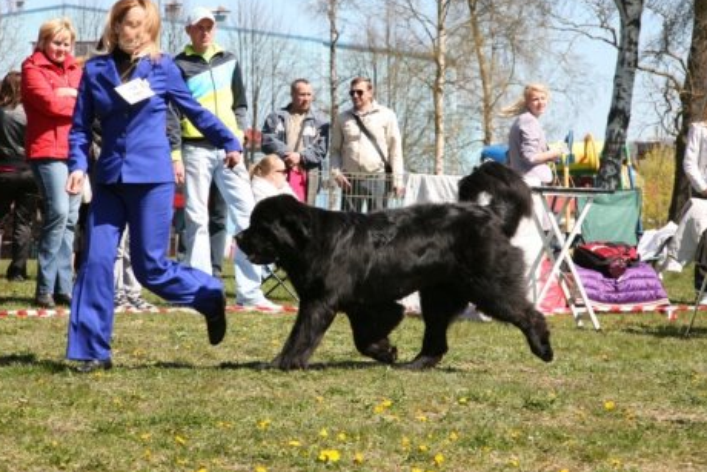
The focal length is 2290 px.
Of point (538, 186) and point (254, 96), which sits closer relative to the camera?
point (538, 186)

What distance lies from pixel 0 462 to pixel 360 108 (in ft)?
37.2

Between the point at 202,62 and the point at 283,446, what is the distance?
361 inches

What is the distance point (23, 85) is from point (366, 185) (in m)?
3.81

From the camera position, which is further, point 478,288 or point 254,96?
point 254,96

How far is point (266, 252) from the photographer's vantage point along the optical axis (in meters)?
12.4

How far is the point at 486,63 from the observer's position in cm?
6235

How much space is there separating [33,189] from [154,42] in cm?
1094

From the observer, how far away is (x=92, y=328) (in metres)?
11.8

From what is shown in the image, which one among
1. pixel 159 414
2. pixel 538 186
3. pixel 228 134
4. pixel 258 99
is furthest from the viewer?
pixel 258 99

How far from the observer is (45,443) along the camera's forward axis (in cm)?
880

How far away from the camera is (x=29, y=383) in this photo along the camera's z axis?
36.7ft

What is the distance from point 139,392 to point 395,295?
2108mm

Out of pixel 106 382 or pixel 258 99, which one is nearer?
pixel 106 382

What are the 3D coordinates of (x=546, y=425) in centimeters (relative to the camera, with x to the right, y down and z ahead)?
(83, 81, 990)

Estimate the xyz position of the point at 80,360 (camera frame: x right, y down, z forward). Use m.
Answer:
(-1.41, 0.64, 11.85)

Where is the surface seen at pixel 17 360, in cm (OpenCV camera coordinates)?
(-186, 69, 1264)

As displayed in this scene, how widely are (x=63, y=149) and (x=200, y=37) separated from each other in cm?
149

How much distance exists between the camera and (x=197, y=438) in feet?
29.7

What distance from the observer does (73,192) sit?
11.4m

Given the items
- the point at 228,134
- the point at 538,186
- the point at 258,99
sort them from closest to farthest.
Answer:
the point at 228,134
the point at 538,186
the point at 258,99

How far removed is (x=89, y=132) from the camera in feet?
39.3

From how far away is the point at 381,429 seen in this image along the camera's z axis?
9.45m
